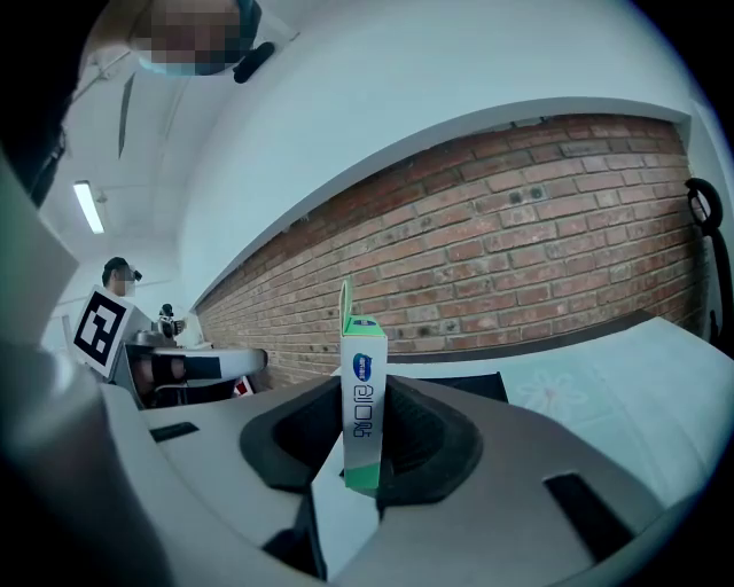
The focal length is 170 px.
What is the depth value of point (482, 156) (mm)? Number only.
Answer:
387
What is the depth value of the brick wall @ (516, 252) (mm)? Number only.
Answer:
405
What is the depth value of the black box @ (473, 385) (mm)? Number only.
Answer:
281
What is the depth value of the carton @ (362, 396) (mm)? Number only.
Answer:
90
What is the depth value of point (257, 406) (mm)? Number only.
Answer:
57
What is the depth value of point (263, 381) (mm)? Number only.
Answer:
1363
